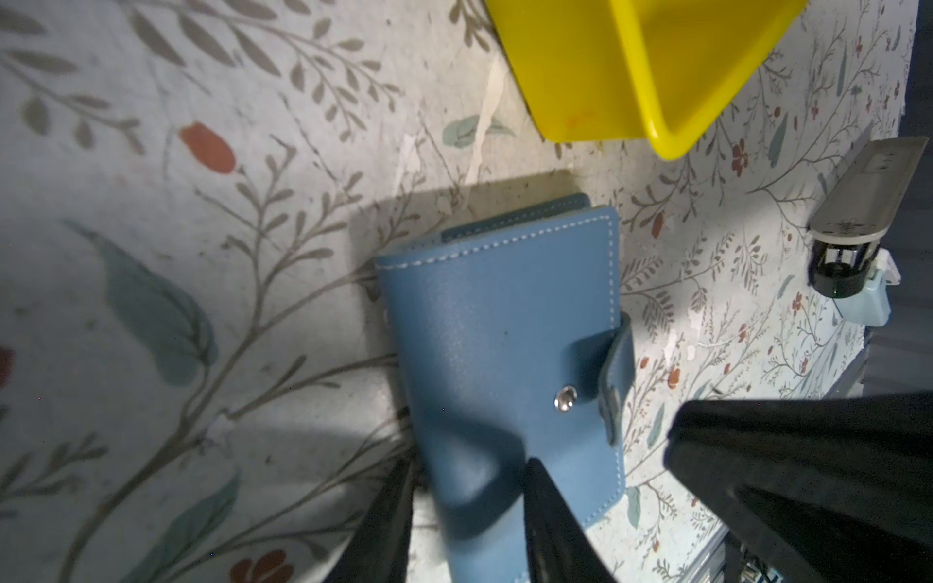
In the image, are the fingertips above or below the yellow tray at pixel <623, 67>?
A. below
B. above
A
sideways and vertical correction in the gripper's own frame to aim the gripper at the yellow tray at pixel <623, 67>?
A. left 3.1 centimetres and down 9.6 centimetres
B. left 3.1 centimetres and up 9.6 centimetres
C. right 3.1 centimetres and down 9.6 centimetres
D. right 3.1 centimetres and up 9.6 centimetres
D
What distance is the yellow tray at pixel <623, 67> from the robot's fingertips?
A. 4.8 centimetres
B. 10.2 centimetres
B
